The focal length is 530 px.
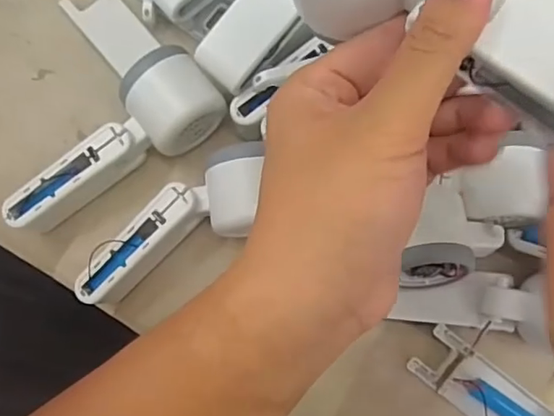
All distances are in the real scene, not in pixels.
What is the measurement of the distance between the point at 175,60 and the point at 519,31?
236mm

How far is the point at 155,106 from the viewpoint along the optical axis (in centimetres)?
36.0

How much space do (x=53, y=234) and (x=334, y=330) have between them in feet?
0.895

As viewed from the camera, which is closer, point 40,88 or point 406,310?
point 406,310

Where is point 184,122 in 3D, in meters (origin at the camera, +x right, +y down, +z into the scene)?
(-0.062, -0.055, 0.361)

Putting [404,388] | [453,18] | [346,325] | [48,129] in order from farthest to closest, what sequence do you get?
[48,129] → [404,388] → [346,325] → [453,18]

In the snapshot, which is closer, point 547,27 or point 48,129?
point 547,27

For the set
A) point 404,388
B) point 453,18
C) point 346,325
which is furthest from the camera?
point 404,388

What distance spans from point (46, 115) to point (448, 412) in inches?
14.51

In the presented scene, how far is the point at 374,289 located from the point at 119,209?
0.830 feet

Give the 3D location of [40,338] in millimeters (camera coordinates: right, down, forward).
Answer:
(-197, 110, 429)

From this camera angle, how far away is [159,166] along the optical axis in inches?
15.71

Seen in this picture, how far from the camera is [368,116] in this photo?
0.602ft

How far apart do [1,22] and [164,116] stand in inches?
6.89

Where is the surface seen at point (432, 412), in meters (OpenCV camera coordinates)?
(0.109, 0.144, 0.367)

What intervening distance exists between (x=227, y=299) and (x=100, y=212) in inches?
9.05

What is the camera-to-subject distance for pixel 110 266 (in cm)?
35.5

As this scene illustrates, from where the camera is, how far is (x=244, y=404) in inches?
8.07

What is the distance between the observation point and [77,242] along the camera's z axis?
0.396 m

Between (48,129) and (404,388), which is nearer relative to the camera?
(404,388)

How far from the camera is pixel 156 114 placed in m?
0.359

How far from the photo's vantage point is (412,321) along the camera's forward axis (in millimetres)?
372

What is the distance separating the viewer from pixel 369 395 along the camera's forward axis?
0.370m
